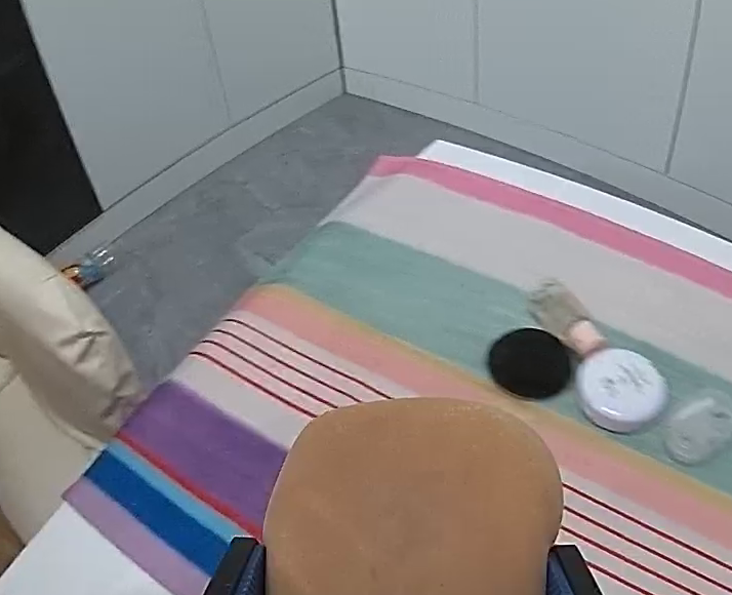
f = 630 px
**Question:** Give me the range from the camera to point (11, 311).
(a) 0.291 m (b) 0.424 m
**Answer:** (b)

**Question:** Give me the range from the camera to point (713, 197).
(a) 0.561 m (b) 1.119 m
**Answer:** (b)

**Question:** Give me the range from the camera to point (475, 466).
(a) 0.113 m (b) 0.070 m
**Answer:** (a)

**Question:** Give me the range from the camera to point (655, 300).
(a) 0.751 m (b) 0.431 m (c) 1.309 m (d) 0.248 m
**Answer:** (b)

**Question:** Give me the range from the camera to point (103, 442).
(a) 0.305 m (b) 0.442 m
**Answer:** (b)

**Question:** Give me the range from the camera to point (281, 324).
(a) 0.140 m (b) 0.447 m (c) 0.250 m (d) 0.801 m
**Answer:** (b)

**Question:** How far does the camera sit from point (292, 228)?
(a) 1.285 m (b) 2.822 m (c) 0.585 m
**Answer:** (a)

